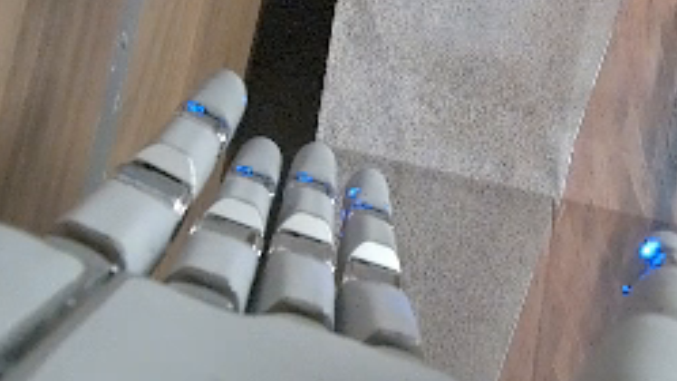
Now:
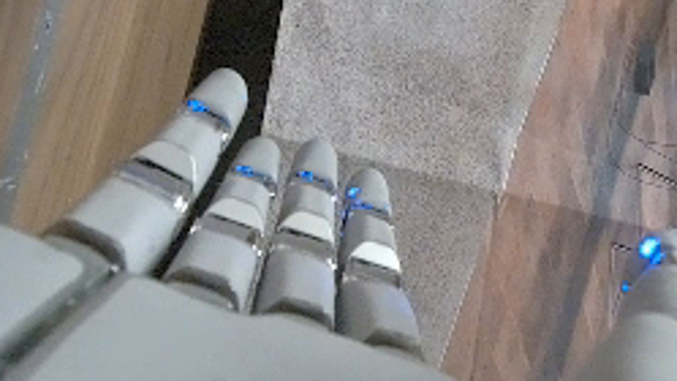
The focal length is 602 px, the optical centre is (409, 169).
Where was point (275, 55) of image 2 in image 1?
[327, 64]
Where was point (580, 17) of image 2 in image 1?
[636, 17]
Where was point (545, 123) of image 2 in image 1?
[601, 127]
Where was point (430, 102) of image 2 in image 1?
[484, 107]
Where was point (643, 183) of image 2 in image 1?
out of view
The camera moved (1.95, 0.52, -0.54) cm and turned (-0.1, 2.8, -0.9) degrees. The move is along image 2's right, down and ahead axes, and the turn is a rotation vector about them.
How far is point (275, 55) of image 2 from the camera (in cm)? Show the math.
Same point in image 1: (327, 64)
Lens distortion: small, but non-square pixels can throw off triangulation
Estimated depth ≈ 46.5 cm
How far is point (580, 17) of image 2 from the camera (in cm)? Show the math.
Same point in image 1: (636, 17)
Lens distortion: small, but non-square pixels can throw off triangulation
Estimated depth ≈ 50.2 cm
